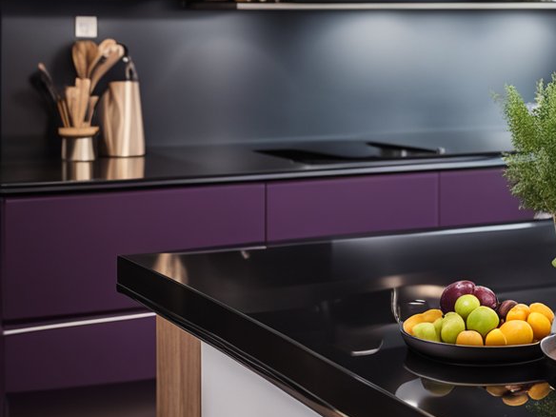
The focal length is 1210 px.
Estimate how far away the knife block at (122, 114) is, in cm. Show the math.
Edge pixels: (116, 80), (125, 158)
Actual size: about 24.4 cm
Apparent size = sqrt((125 - 116)^2 + (158 - 80)^2) = 79 px
Distance from the camera = focal length * actual size / apparent size = 1210 * 24.4 / 79 = 373.7 cm
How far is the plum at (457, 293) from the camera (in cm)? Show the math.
Edge pixels: (440, 309), (474, 284)
Actual size: about 5.9 cm
Apparent size = sqrt((474 - 440)^2 + (309 - 284)^2) = 42 px
Distance from the camera = focal length * actual size / apparent size = 1210 * 5.9 / 42 = 170.0 cm
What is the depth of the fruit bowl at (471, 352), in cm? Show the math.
Edge pixels: (405, 344), (541, 357)
Actual size: about 17.5 cm
Apparent size = sqrt((541 - 405)^2 + (357 - 344)^2) = 137 px
Distance from the camera = focal length * actual size / apparent size = 1210 * 17.5 / 137 = 154.6 cm
